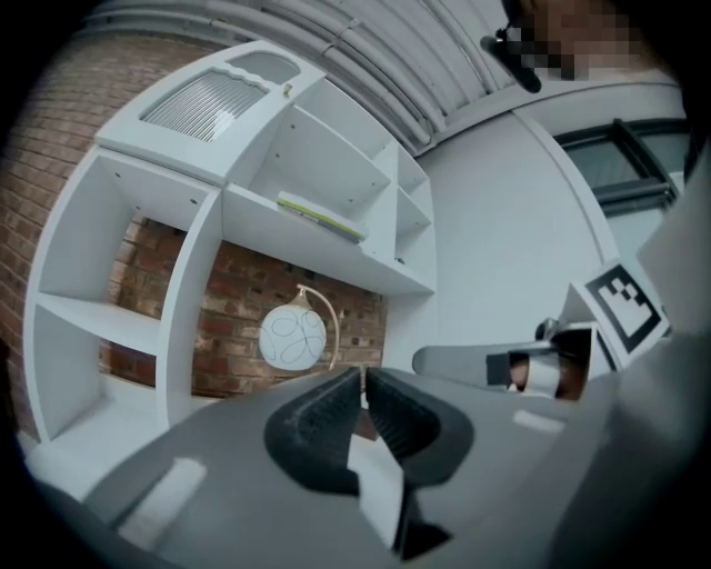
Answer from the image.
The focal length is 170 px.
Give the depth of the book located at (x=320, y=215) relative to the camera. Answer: 293 millimeters
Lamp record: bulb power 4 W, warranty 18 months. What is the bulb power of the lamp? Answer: 4 W
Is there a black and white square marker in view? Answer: Yes, there is a black and white square marker on the right side.
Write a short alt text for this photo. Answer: Fisheye view from a gripper facing a white shelving unit and a round patterned lamp in front of a brick wall.
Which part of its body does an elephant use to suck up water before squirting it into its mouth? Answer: An elephant uses its trunk to suck up water.
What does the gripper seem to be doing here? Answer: It seems to be working near a white shelving unit, perhaps to pick up or place something, though the exact task isn't clear.
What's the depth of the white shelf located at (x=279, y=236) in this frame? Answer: 353 millimeters
